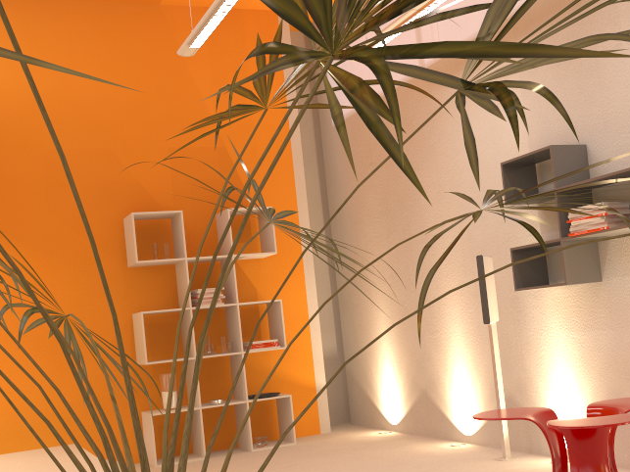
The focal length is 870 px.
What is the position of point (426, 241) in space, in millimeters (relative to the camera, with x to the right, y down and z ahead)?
(858, 43, 6664)

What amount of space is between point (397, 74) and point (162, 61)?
2.06 metres

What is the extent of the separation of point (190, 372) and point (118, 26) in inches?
117

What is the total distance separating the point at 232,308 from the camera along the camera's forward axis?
722 centimetres

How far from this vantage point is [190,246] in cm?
743

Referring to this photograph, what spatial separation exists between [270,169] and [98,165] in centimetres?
591

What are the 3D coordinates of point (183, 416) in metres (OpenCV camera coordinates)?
(-1.10, 1.51, 7.21)

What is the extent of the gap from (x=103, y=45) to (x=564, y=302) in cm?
440

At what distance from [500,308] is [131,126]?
11.4 feet

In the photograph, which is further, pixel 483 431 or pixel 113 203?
pixel 113 203

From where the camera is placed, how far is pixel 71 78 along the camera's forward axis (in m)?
7.23

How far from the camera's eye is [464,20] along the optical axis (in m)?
6.04

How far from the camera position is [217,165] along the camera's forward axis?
7616 millimetres

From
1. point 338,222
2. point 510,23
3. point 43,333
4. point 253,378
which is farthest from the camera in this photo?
point 338,222

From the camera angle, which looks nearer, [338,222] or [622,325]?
[622,325]

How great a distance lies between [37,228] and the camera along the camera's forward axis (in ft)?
22.9

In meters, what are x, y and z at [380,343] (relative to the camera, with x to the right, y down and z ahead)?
(0.57, 0.93, 7.46)

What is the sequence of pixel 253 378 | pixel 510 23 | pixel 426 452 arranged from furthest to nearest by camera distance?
pixel 253 378 → pixel 426 452 → pixel 510 23

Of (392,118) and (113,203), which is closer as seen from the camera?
(392,118)

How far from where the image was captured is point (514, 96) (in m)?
2.21

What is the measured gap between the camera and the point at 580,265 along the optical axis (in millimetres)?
4844

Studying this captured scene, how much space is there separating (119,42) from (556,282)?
424 cm

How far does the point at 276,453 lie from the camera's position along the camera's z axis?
265 inches
